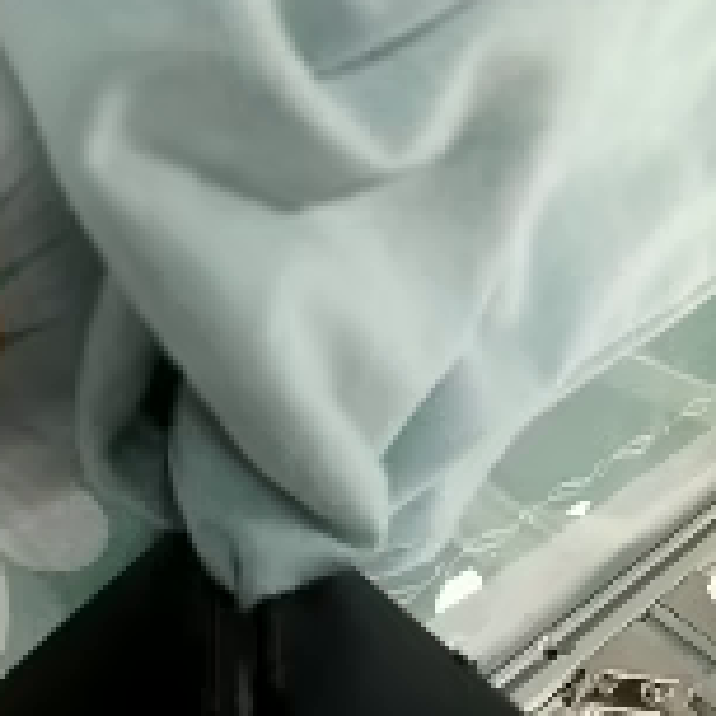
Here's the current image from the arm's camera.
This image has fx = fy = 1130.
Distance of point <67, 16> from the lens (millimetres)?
113 mm
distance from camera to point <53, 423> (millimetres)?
146 mm
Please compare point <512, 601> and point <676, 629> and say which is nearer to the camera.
Point <512, 601>
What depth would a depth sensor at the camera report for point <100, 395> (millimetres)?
143 mm
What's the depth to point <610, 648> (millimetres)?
397 mm
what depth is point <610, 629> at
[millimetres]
395 mm
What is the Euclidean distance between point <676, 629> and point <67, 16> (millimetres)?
349 mm
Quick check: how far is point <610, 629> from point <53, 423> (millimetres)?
292 mm
